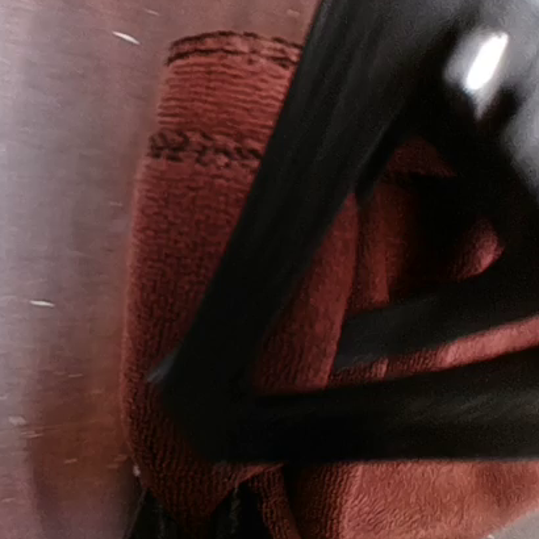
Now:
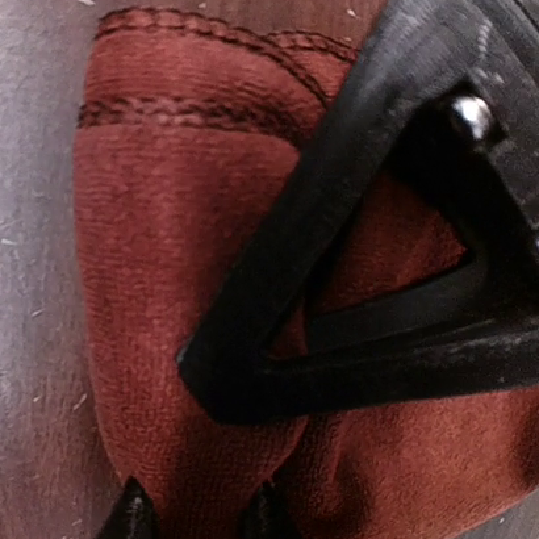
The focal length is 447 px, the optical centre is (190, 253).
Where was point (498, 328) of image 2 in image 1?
on the gripper
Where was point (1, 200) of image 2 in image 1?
[35, 257]
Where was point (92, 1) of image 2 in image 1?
[133, 38]
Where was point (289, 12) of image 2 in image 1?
hidden
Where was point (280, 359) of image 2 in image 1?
on the gripper
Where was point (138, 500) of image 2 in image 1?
on the gripper
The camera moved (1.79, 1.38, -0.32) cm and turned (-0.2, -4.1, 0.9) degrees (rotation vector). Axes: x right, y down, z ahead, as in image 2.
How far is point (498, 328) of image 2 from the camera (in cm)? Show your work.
Match in image 1: it moves with the camera, so can't triangulate
Estimated depth: about 5.4 cm
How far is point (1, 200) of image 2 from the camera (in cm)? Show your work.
Match in image 1: (35, 257)
Lens distortion: too large to triangulate
Estimated depth: about 10.0 cm
